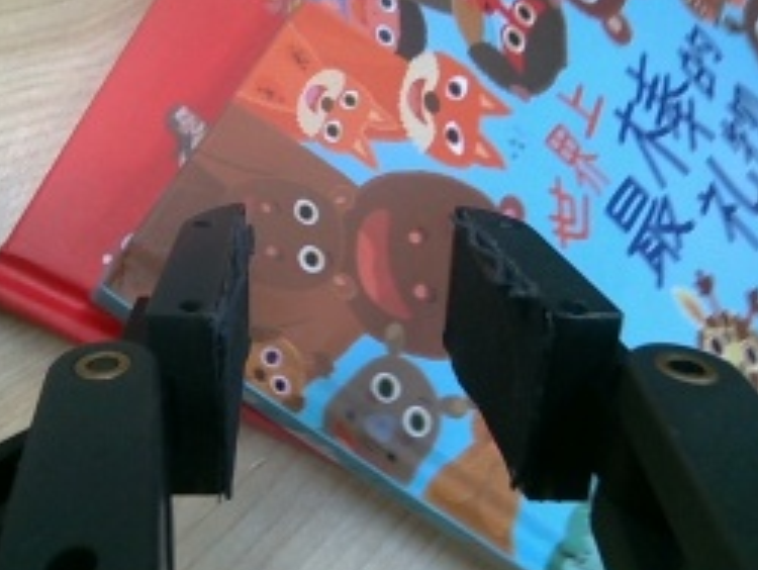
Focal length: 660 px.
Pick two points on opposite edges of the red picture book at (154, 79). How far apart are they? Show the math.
True size ≈ 2.4 cm
Endpoints: (118, 58), (217, 117)
Size in the image = √((217 - 118)² + (117 - 58)²) = 115 px
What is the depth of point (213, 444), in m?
0.076
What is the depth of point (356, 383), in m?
0.136
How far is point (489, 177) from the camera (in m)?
0.161
